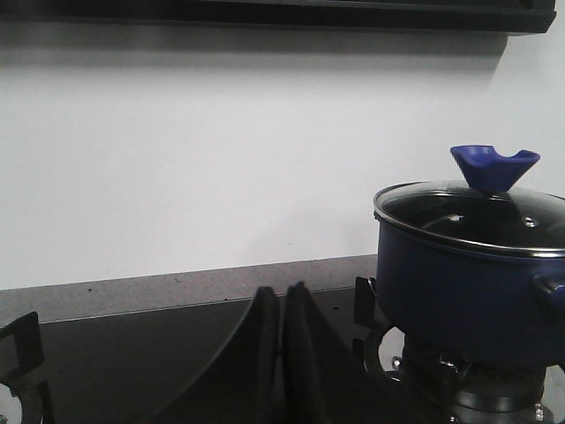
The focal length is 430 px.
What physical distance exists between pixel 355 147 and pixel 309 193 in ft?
0.28

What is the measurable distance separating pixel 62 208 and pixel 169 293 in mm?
157

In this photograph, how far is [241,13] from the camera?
0.44 m

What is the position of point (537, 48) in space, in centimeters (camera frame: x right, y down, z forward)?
(34.9, -20.1, 60.3)

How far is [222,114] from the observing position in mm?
524

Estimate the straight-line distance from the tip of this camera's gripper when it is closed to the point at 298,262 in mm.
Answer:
481

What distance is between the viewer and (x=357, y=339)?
0.42m

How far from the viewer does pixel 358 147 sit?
57.9 cm

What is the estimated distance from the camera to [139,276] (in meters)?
0.55

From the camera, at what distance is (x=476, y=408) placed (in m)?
0.31

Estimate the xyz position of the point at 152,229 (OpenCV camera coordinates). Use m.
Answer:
(-0.161, 0.043, 0.537)

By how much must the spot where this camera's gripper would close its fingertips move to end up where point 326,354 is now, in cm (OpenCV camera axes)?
(0.8, -0.4, -3.7)

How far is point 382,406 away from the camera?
0.211 ft

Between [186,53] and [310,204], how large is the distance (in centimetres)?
24.3

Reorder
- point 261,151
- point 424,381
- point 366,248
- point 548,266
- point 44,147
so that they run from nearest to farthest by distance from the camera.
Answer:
point 548,266 < point 424,381 < point 44,147 < point 261,151 < point 366,248

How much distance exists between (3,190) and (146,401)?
0.30 meters

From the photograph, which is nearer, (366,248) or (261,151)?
(261,151)

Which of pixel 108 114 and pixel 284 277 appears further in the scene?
pixel 284 277

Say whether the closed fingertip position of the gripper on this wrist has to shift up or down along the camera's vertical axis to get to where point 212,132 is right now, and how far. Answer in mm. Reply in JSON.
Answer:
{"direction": "up", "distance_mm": 108}

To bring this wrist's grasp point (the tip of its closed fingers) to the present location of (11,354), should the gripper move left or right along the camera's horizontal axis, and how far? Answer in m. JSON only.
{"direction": "left", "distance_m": 0.216}

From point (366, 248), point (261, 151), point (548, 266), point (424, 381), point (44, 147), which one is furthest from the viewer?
point (366, 248)

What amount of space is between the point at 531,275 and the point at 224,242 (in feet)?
1.25

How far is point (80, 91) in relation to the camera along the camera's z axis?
47.6cm

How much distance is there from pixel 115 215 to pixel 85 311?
0.11 m

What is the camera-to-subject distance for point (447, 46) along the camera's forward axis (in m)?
0.57

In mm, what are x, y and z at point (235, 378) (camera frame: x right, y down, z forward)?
(-8, 30, 71)

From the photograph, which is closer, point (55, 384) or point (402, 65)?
point (55, 384)
